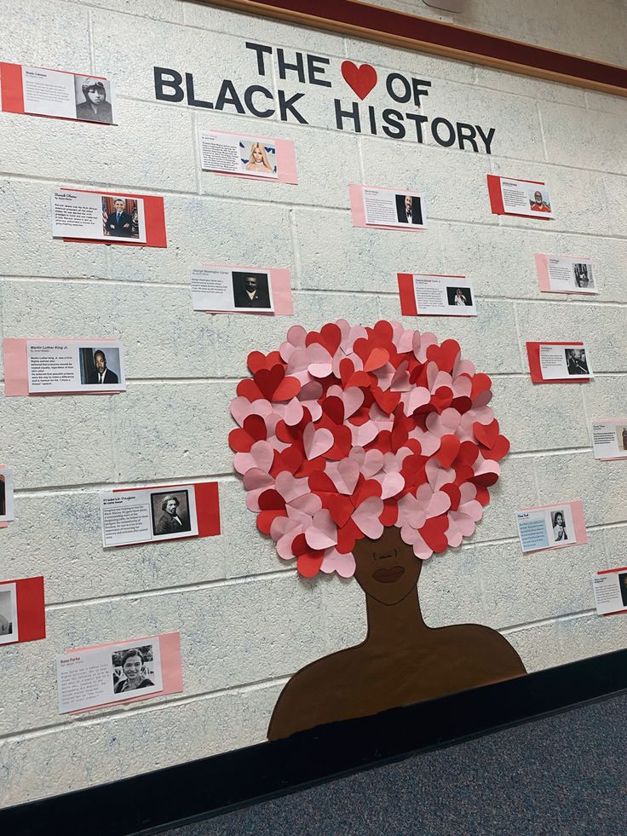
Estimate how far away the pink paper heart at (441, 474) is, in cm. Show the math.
Edges: (434, 459), (434, 492)
Physical size ≈ 8.7 cm
Size in pixels = 492 - 459 = 33 px
Focal length ≈ 630 px
Distance from the camera = focal length * physical size / size in pixels = 630 * 8.7 / 33 = 166.1 cm
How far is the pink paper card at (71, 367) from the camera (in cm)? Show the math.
Edges: (3, 367), (123, 367)
Physical size ≈ 26.1 cm
Size in pixels = 123 - 3 = 120 px
Distance from the camera = focal length * physical size / size in pixels = 630 * 26.1 / 120 = 137.0 cm
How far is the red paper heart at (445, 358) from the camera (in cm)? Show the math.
Edges: (449, 339), (449, 373)
Physical size ≈ 9.4 cm
Size in pixels = 373 - 339 = 34 px
Distance from the camera = focal length * physical size / size in pixels = 630 * 9.4 / 34 = 174.2 cm
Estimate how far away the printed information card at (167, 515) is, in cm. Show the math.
Edges: (100, 519), (219, 506)
Physical size ≈ 26.8 cm
Size in pixels = sqrt((219 - 100)^2 + (519 - 506)^2) = 120 px
Distance from the camera = focal length * physical size / size in pixels = 630 * 26.8 / 120 = 140.7 cm
